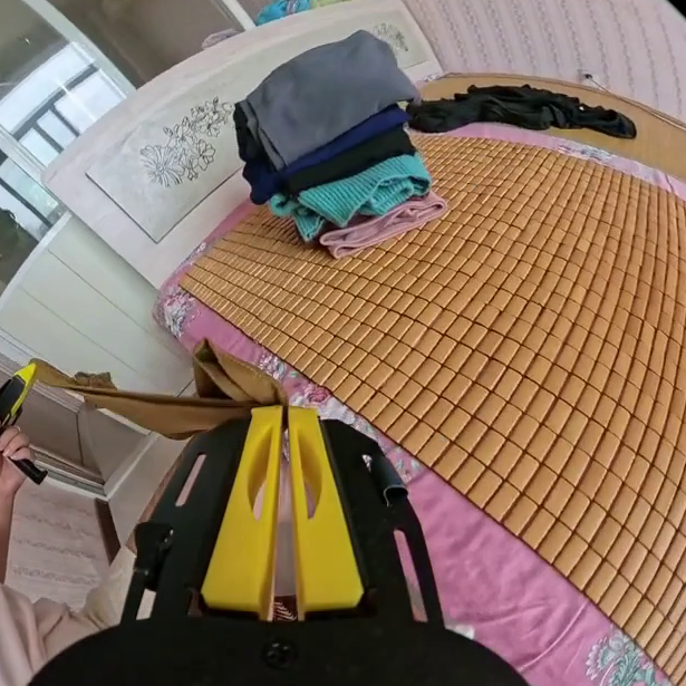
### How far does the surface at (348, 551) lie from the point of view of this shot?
6.0 cm.

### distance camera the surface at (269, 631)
3.7 cm.

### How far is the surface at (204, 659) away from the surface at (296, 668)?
1.6 cm.

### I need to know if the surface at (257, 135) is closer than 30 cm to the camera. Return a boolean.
False

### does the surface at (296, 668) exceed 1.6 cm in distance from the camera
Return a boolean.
True

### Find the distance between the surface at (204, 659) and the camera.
2.9 cm.

